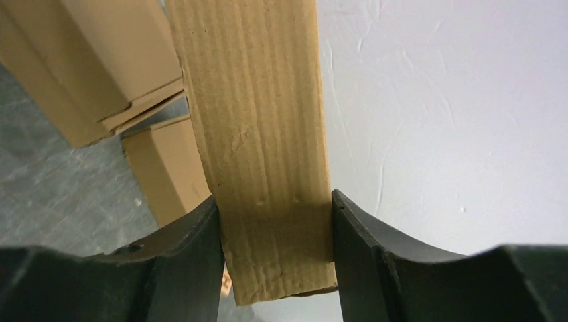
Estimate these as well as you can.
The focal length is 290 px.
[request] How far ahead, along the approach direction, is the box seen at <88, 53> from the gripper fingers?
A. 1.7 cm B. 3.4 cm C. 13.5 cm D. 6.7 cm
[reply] C. 13.5 cm
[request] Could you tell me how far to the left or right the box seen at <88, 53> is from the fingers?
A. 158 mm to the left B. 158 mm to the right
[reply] A. 158 mm to the left
